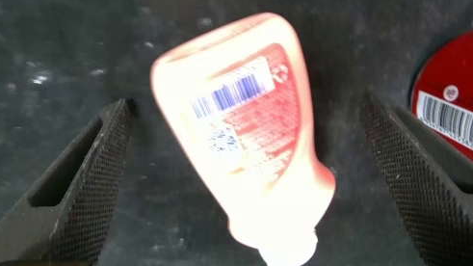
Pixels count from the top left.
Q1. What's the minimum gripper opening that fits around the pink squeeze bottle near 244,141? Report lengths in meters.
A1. 0.05 m

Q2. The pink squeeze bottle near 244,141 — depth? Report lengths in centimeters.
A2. 12 cm

